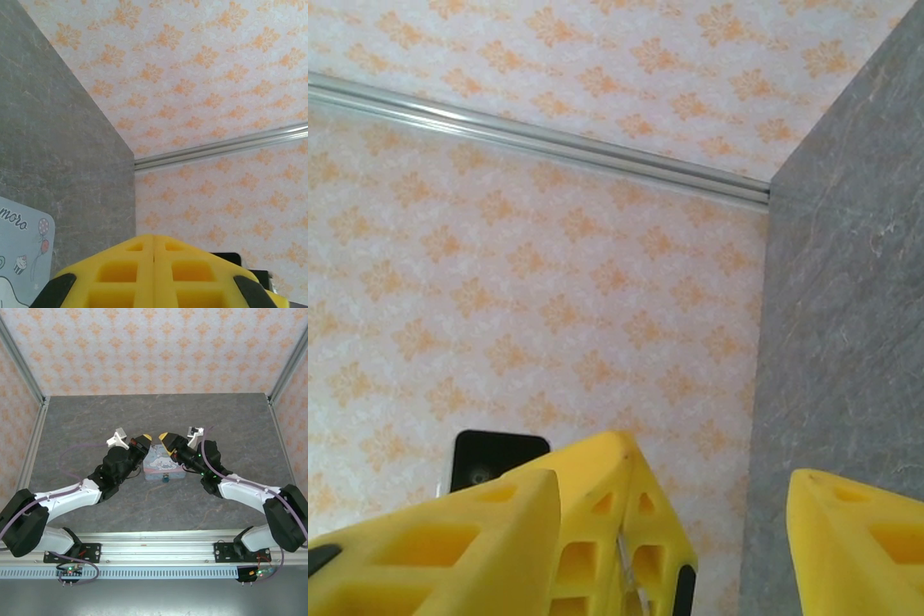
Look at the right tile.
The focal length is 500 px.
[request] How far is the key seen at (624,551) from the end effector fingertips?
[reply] 42 mm
